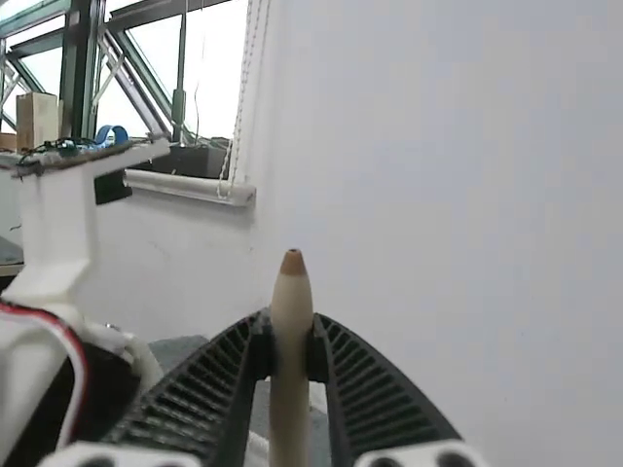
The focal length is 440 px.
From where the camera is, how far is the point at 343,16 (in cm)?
50.4

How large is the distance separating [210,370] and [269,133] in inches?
20.63

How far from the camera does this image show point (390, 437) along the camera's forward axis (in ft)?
0.27

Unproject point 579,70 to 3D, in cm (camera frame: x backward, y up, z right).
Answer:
(-36.0, 13.4, 21.3)

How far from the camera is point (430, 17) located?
437 mm

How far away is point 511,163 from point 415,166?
3.80 inches

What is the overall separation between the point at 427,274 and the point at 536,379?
0.14m

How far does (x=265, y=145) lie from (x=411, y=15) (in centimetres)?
24.9

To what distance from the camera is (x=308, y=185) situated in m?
0.56

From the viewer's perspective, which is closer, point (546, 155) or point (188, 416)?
point (188, 416)

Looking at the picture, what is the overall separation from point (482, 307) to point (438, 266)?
0.06 m

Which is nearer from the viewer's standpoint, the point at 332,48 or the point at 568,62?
the point at 568,62

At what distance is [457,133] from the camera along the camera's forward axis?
433mm

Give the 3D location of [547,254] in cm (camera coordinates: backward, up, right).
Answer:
(-39.2, -1.8, 20.3)

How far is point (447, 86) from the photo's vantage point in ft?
1.43

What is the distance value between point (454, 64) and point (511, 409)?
1.105ft

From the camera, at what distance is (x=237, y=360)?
0.11 metres

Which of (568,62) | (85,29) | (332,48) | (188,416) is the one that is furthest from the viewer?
(85,29)

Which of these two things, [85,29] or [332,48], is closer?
[332,48]

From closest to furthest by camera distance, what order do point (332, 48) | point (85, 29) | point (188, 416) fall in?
1. point (188, 416)
2. point (332, 48)
3. point (85, 29)

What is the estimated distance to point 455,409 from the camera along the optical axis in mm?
458

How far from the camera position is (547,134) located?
1.255ft

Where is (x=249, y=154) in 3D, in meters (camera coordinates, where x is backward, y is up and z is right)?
(-0.622, 0.113, -0.099)
